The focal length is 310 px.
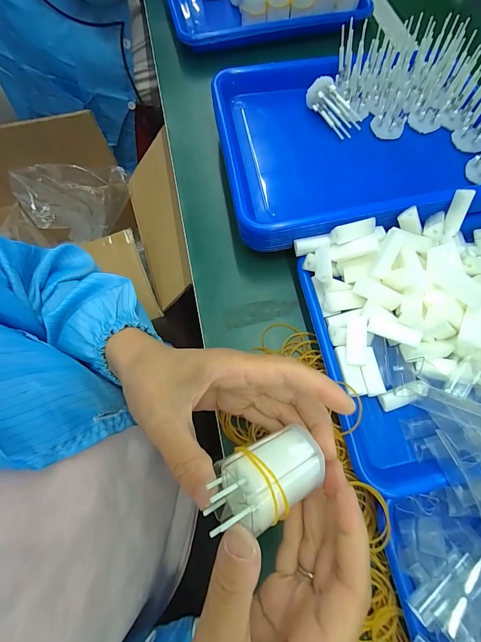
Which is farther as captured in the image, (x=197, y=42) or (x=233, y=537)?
(x=197, y=42)

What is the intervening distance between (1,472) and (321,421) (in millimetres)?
183

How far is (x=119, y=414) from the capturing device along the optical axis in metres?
0.26

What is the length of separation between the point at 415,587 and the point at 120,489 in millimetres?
229

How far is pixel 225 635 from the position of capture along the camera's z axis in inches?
5.85

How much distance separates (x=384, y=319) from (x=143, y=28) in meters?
0.96

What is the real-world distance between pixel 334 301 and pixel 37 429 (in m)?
0.26

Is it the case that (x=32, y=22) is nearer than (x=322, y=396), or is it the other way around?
(x=322, y=396)

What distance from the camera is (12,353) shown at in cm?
21.3

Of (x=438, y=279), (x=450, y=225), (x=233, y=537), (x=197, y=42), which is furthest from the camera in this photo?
(x=197, y=42)

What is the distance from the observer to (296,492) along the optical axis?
0.608 feet

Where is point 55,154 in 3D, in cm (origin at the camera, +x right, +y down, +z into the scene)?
(-33.0, -30.8, 57.2)

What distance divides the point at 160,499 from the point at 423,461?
24.7 cm

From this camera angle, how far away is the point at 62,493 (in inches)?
8.31

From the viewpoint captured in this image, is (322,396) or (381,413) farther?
(381,413)

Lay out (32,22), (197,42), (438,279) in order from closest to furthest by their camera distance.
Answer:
(438,279)
(197,42)
(32,22)

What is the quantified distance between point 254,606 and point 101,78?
3.565 ft

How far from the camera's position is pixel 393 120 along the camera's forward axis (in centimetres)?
34.2

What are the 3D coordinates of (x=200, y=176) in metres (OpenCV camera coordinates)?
(-0.052, -0.202, 0.420)

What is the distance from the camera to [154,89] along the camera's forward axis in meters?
0.84

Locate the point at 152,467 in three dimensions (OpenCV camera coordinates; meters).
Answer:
(-0.080, 0.134, 0.316)

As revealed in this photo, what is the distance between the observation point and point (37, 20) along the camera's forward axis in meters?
0.71

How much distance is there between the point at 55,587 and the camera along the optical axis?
19.8 cm
